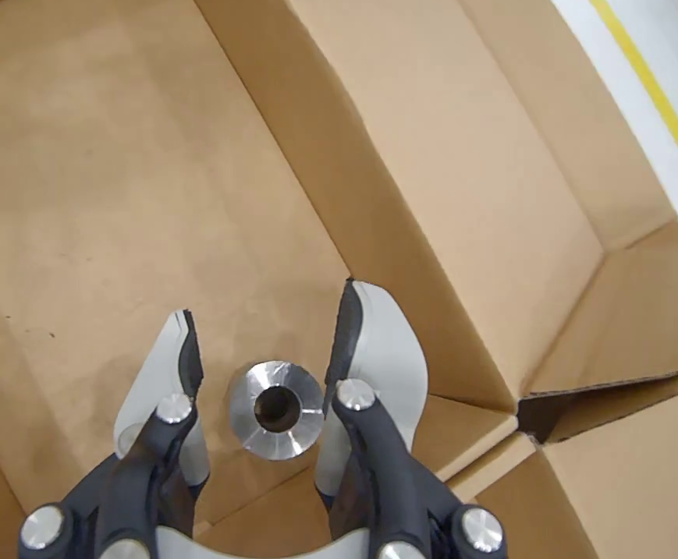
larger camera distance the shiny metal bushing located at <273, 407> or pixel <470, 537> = shiny metal bushing located at <273, 407>
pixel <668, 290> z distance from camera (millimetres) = 197
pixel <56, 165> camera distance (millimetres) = 172
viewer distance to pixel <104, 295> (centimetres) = 16.9
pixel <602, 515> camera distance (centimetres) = 15.6
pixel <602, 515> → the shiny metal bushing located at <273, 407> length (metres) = 0.145
